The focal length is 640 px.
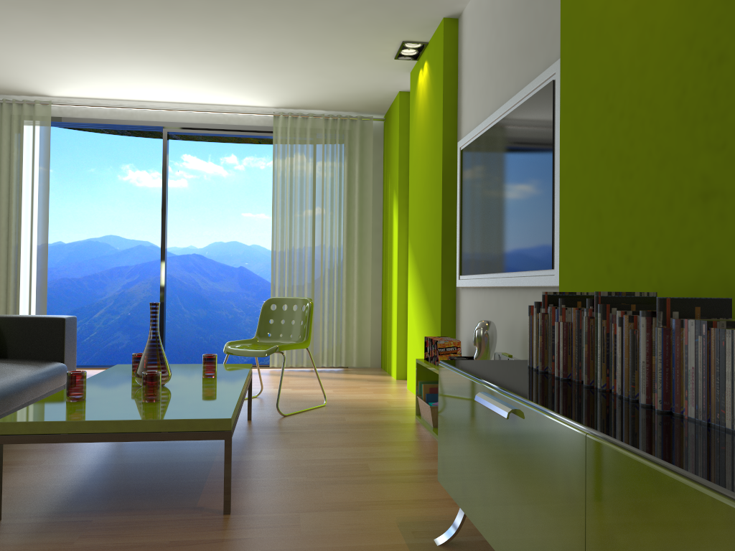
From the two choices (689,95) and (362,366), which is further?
(362,366)

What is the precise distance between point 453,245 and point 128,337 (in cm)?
946

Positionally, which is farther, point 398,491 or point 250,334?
point 250,334

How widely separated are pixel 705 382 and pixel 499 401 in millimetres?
495

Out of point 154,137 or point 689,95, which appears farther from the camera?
point 154,137

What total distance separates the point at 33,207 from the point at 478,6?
4.57 m

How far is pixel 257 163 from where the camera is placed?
1265 centimetres

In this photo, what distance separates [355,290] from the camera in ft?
21.3

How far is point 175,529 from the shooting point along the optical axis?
84.9 inches

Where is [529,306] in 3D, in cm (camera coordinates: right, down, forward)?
(51, 10, 202)

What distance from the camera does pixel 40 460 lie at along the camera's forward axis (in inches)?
118

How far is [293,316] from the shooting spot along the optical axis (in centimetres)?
458

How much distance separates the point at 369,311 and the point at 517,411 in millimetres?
5069

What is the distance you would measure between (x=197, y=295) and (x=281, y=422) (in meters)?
8.99

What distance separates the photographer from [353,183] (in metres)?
6.55

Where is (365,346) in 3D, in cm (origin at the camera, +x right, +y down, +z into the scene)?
(-2, 73, 650)

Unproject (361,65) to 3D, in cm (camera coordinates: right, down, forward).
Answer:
(-5, -171, 517)

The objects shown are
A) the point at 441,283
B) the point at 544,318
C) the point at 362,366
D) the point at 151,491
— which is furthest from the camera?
the point at 362,366

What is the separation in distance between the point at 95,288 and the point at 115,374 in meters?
9.22

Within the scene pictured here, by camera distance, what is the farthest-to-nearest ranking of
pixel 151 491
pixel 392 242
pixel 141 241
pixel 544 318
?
pixel 141 241
pixel 392 242
pixel 151 491
pixel 544 318

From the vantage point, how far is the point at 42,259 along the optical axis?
610cm

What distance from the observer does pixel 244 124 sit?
21.4 feet

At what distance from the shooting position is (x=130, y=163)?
12119mm
